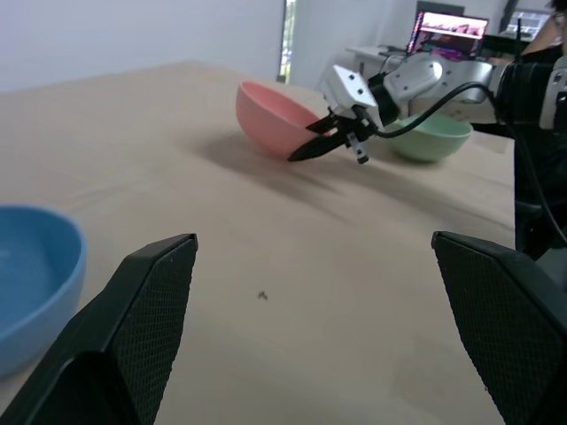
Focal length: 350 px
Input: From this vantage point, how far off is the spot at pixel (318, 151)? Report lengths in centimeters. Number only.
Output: 42.6
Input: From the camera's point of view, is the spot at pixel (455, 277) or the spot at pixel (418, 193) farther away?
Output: spot at pixel (418, 193)
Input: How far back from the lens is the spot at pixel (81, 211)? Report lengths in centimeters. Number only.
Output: 33.8
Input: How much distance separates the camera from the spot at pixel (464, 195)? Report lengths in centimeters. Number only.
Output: 44.1
